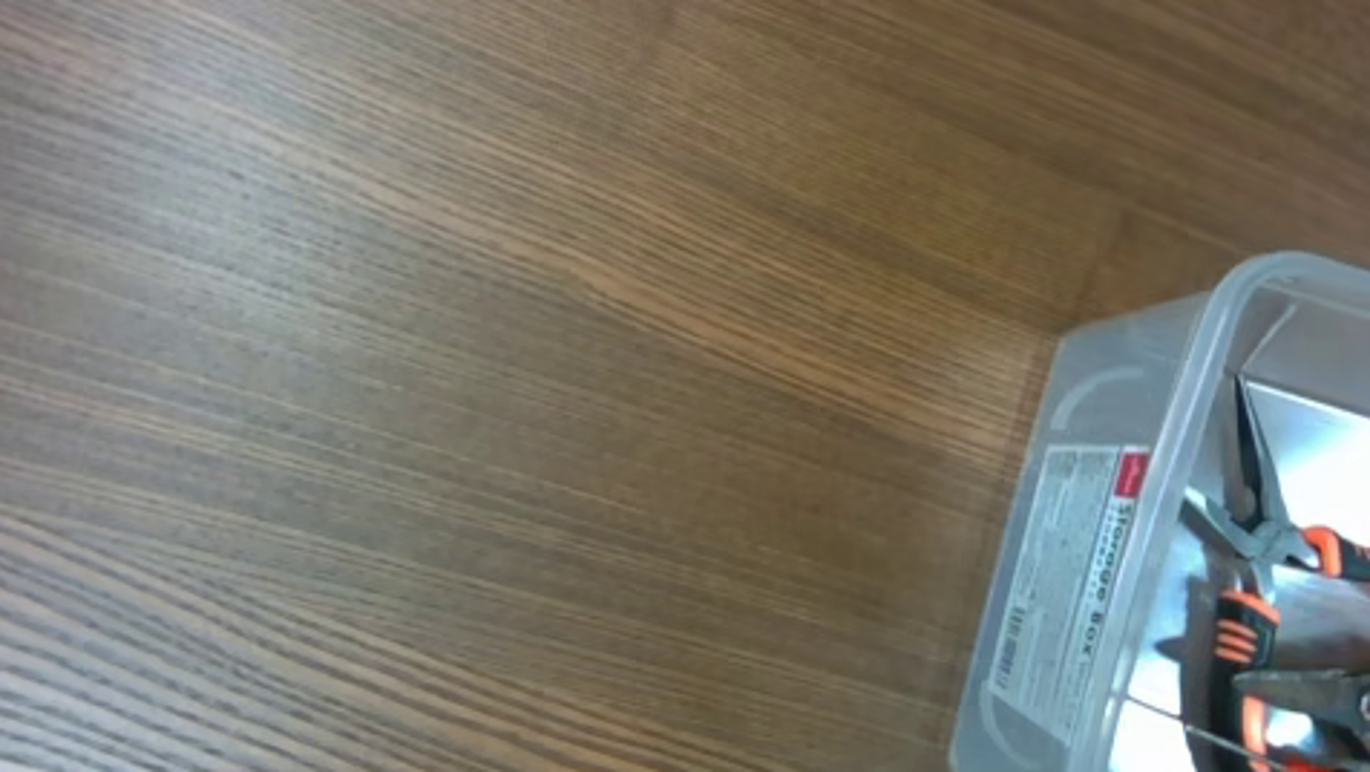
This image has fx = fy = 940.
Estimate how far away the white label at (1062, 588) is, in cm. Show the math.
True size ≈ 7.8 cm
Edge pixels: (1029, 716), (1099, 448)
Apparent size = √((1099 − 1029)² + (716 − 448)²) = 277 px
Distance from the camera = focal length × true size ÷ apparent size = 940 × 7.8 ÷ 277 = 26.5 cm
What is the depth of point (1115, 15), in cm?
31.3
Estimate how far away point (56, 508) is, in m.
0.275
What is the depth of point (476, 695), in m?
0.300
